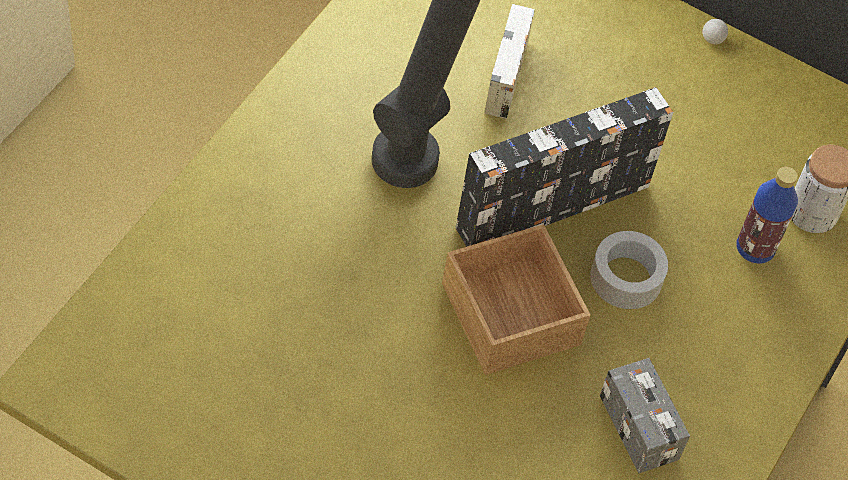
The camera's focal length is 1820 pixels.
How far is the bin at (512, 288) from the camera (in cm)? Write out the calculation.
Real span ≈ 18.8 cm
Opposite edges: (496, 238), (535, 358)
Span in the image = sqrt((535 - 496)^2 + (358 - 238)^2) = 126 px
Distance from the camera = focal length * real span / span in the image = 1820 * 18.8 / 126 = 271.6 cm
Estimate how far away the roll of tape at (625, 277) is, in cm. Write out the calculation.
Real span ≈ 12.0 cm
Opposite edges: (615, 305), (642, 234)
Span in the image = sqrt((642 - 615)^2 + (305 - 234)^2) = 76 px
Distance from the camera = focal length * real span / span in the image = 1820 * 12.0 / 76 = 287.4 cm
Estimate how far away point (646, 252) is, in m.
2.802
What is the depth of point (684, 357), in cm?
274.5
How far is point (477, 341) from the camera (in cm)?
268.8
